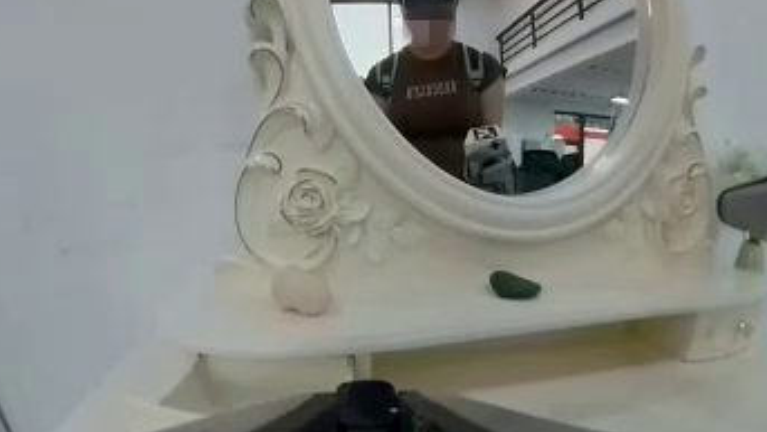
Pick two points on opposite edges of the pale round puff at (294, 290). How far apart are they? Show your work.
Real span: about 5.7 cm
Opposite edges: (270, 286), (332, 298)
Span in the image = sqrt((332 - 270)^2 + (298 - 286)^2) = 63 px
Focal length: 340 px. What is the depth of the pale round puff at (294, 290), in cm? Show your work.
Depth = focal length * real span / span in the image = 340 * 5.7 / 63 = 30.8 cm
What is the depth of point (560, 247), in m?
0.382
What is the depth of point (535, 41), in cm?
491.9
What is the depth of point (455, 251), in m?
0.381
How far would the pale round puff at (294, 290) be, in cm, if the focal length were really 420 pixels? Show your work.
Depth = focal length * real span / span in the image = 420 * 5.7 / 63 = 38.0 cm
